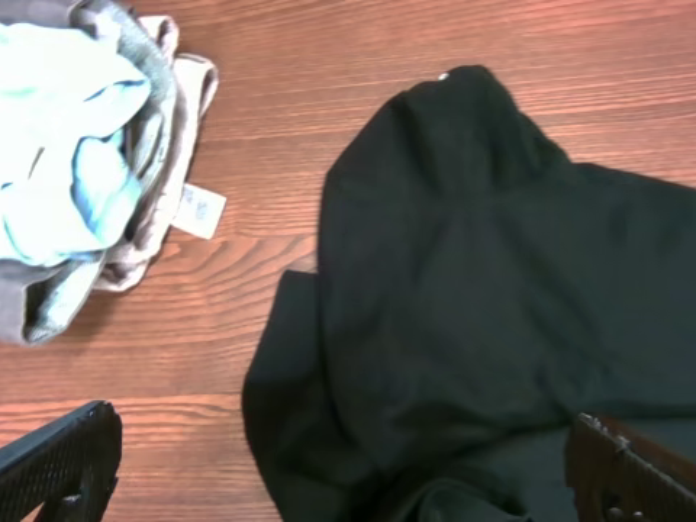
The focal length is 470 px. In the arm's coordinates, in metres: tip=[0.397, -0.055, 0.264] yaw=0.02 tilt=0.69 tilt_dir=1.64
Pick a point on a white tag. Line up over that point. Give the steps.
White tag: pixel (202, 205)
Spot straight below the gripper: (358, 389)
Error right in the picture ~ -0.130 m
Error up in the picture ~ 0.146 m
Picture right, in the arm's axes = (cos(yaw), sin(yaw)) = (cos(0.02), sin(0.02)) = (1.000, 0.020)
Picture up, in the arm's axes = (-sin(yaw), cos(yaw)) = (-0.020, 1.000)
Move = error right * picture right + error up * picture up = -0.130 * (1.000, 0.020) + 0.146 * (-0.020, 1.000) = (-0.133, 0.143) m
Target = tip + move = (0.397, -0.055) + (-0.133, 0.143) = (0.264, 0.088) m
Distance to move = sqrt((-0.133)**2 + 0.143**2) = 0.195 m
Lined up before the move (within 0.02 m)? 0.195 >= 0.02, so no
